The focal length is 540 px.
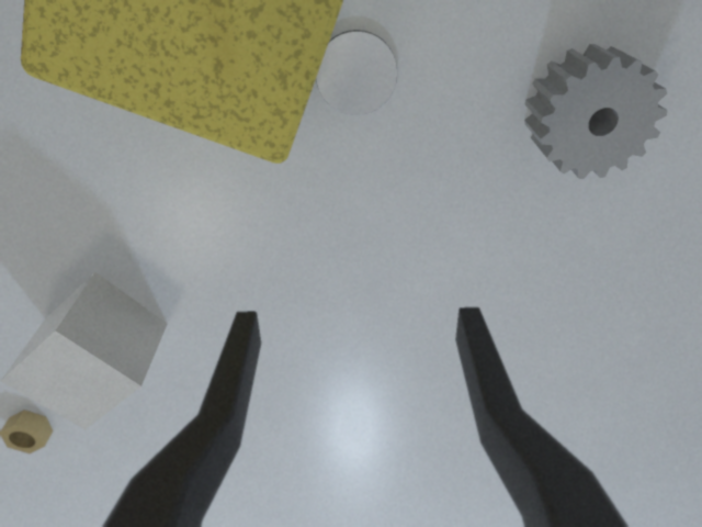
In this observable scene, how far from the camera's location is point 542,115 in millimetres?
148

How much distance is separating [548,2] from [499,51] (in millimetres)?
17

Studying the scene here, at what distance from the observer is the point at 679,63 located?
0.511 feet

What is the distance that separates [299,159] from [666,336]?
0.157m

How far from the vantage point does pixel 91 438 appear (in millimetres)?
241

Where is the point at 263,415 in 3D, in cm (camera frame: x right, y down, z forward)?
(-3.7, 6.5, 23.4)

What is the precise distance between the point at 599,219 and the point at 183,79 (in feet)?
0.453

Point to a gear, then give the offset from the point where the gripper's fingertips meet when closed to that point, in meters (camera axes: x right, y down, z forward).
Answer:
[586,94], offset (0.061, -0.059, 0.016)

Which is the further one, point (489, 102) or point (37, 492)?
point (37, 492)

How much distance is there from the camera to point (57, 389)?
17.9 cm

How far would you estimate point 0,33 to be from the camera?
0.489 ft

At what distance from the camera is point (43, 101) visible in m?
0.159

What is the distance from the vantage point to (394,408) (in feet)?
0.764

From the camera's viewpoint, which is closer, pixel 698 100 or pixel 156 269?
pixel 698 100

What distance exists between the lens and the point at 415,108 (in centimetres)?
16.2

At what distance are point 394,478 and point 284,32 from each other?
8.27 inches

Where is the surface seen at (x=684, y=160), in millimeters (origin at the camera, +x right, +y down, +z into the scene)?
(106, -32, 172)

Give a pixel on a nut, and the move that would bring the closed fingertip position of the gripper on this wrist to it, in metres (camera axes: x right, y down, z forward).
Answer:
(29, 425), offset (-0.135, 0.052, 0.098)
